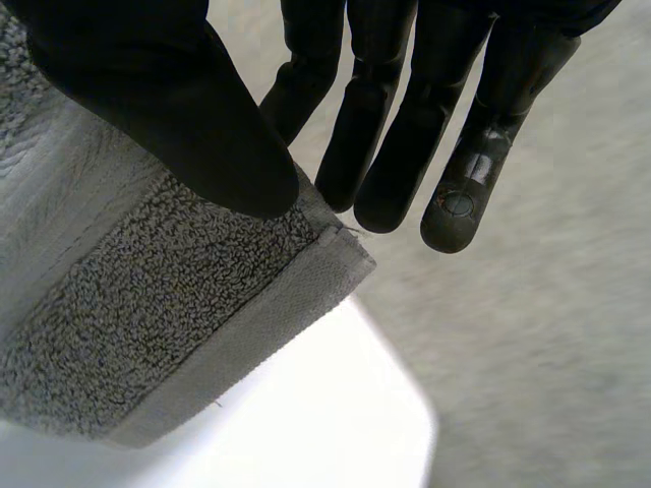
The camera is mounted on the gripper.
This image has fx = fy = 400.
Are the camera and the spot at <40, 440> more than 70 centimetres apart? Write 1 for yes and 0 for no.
0
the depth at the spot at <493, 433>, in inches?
Roughly 27.5 inches.
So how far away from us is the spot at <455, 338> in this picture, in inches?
Roughly 27.1 inches.
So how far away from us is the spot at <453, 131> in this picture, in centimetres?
Roughly 61.5 centimetres.
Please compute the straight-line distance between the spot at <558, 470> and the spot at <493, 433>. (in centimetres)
Roughly 11.1 centimetres.
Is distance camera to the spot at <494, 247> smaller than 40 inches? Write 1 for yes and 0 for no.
1
